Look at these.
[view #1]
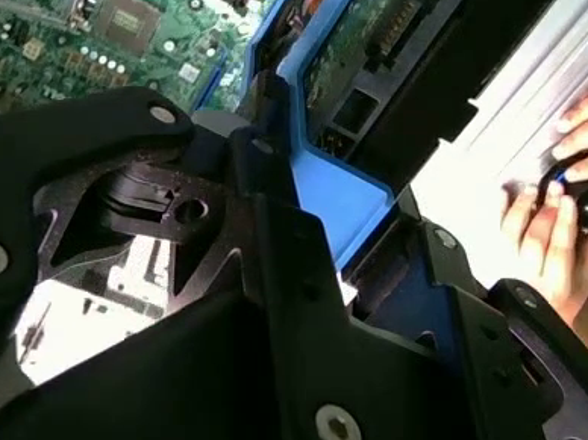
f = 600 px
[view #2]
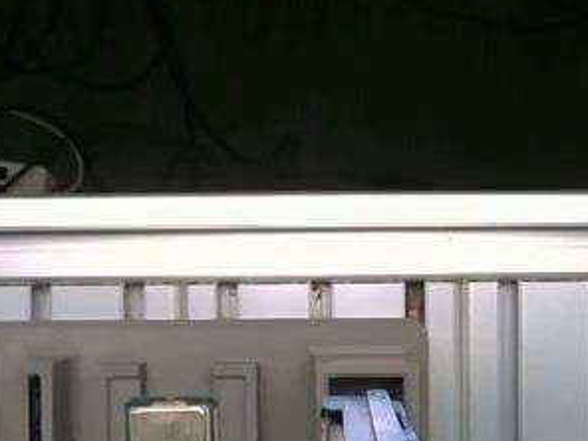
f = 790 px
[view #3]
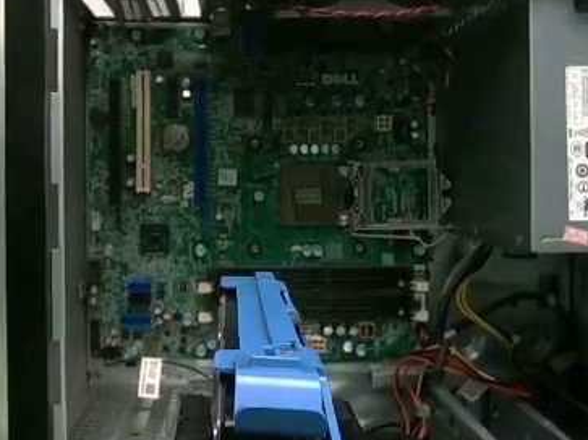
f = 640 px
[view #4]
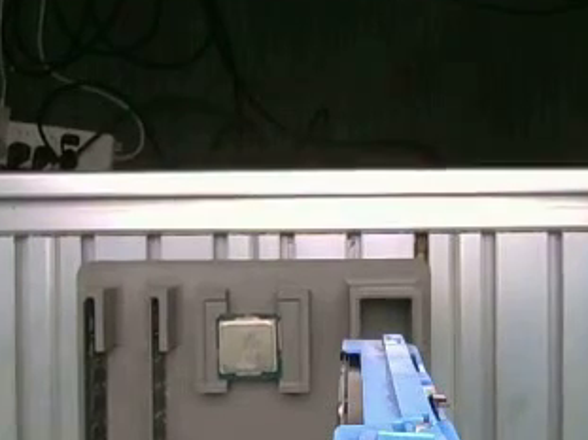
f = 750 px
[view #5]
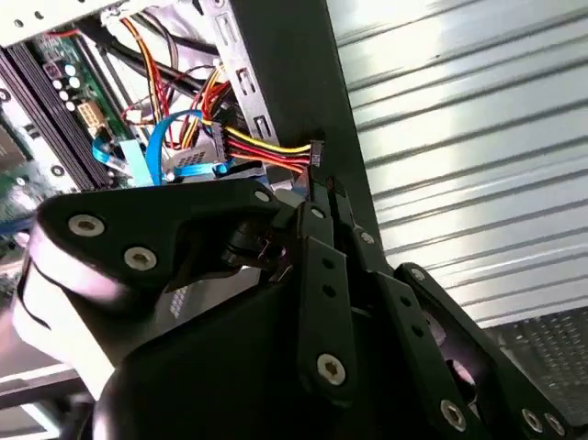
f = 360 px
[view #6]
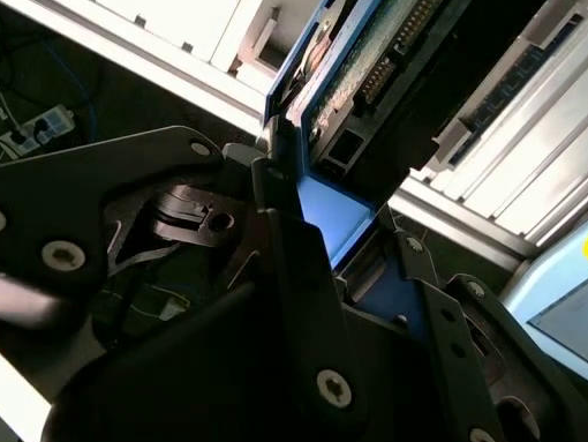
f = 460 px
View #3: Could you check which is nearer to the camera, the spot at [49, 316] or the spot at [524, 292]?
spot at [49, 316]
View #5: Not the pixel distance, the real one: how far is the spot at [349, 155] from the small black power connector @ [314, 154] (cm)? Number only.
2.4
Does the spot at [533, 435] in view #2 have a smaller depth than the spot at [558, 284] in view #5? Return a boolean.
True
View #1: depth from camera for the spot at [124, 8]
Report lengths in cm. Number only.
42.1
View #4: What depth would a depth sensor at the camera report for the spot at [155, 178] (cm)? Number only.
45.5
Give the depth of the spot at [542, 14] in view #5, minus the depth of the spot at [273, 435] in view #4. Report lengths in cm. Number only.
-13.9
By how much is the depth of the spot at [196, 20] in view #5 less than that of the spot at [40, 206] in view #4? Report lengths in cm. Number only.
16.6
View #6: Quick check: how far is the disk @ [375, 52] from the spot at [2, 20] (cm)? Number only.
133.7
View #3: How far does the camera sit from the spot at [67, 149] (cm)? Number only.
31.5
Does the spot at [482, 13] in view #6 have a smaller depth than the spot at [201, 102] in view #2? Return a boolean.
True
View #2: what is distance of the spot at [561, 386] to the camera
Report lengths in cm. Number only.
32.8
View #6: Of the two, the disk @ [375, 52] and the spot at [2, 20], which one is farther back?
spot at [2, 20]
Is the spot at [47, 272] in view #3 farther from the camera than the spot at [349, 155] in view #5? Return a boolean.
True
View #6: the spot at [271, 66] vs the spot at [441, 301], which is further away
spot at [271, 66]
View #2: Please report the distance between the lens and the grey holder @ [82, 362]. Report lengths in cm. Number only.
32.6
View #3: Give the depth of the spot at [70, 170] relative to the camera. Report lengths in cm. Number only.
33.7
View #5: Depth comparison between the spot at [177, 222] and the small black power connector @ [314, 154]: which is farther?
small black power connector @ [314, 154]
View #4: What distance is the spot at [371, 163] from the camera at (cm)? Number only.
128.5
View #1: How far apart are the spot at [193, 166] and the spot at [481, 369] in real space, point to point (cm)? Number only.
6.1
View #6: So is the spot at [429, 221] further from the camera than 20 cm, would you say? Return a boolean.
True
